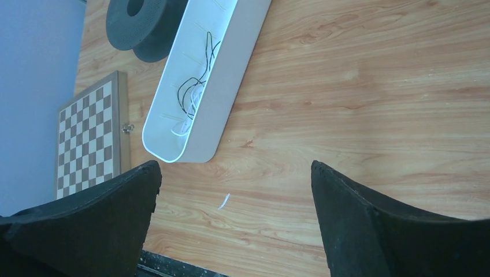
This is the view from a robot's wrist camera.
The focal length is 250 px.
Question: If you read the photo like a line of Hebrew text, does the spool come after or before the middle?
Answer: after

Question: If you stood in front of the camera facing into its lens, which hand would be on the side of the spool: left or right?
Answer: right

